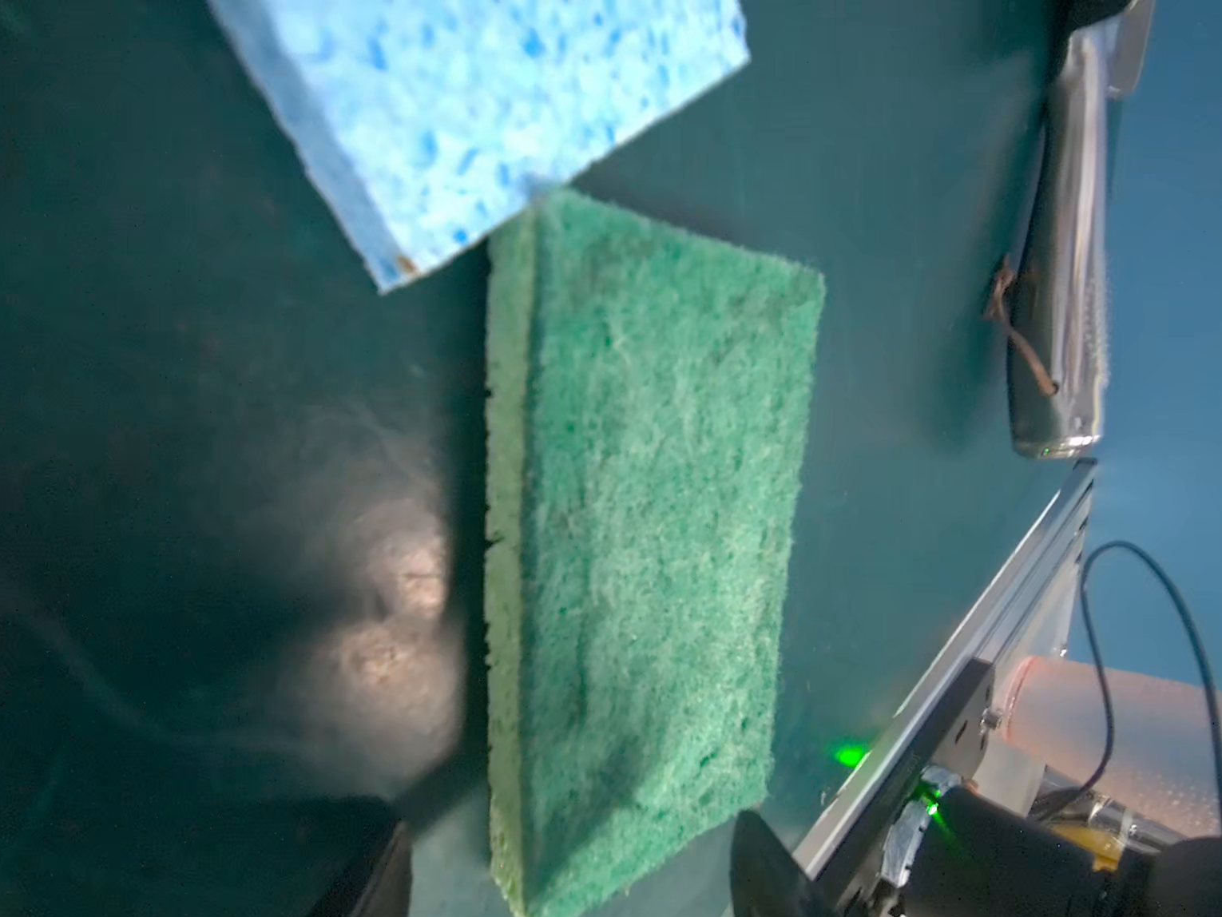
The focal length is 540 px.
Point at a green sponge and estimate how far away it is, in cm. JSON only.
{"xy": [652, 331], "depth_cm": 8.8}
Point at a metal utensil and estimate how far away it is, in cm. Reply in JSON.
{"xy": [1062, 277], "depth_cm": 20.3}
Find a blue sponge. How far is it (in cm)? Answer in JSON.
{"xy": [445, 108], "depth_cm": 6.5}
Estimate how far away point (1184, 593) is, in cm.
38.4
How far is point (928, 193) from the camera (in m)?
0.17
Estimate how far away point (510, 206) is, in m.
0.07
